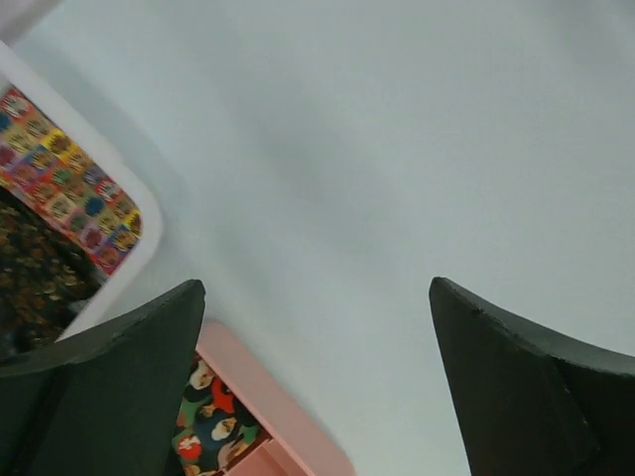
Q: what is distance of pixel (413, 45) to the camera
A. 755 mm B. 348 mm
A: B. 348 mm
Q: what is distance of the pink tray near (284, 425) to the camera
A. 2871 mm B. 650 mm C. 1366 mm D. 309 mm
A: D. 309 mm
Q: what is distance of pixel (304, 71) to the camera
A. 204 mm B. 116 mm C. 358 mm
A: C. 358 mm
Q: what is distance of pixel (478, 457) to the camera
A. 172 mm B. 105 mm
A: B. 105 mm
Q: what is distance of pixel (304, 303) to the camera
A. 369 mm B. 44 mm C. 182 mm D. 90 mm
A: A. 369 mm
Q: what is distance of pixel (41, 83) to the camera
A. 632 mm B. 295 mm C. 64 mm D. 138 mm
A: B. 295 mm
